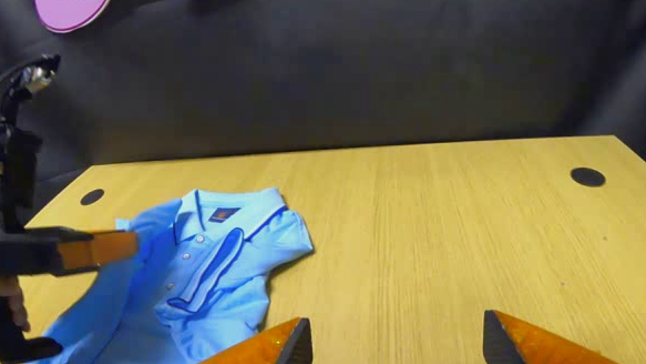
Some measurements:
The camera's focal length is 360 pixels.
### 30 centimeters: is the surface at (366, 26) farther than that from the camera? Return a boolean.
True

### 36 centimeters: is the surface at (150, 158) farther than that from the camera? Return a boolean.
True

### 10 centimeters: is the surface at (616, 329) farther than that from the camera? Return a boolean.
True

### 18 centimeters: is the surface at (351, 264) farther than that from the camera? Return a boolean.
True

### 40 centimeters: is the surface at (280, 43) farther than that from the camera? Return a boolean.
True

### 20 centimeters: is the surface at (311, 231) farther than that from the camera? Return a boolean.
True

